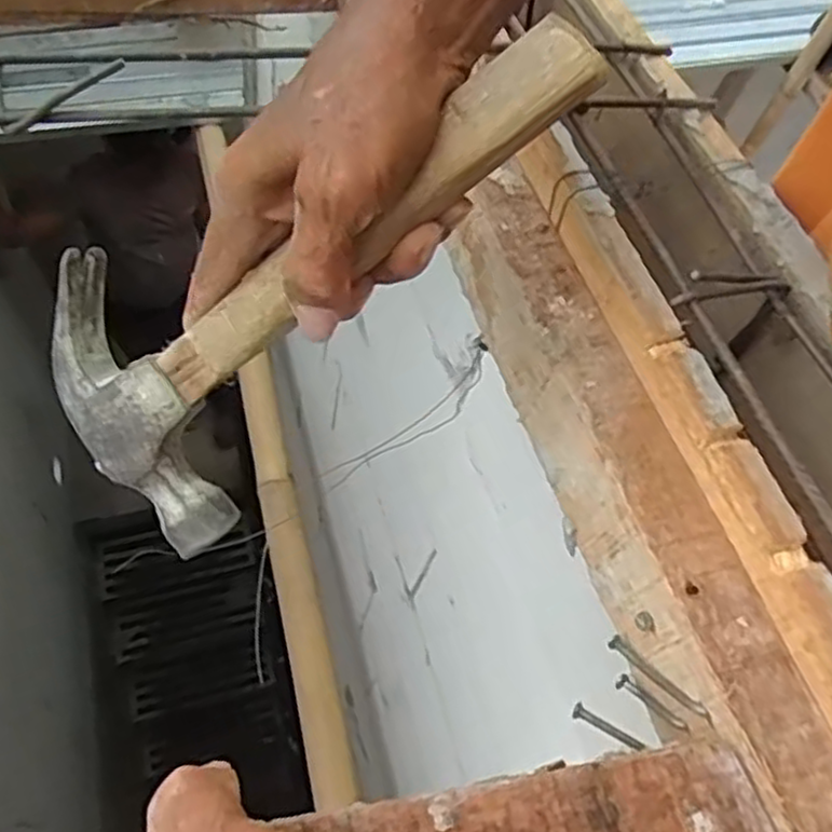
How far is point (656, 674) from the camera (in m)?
0.291
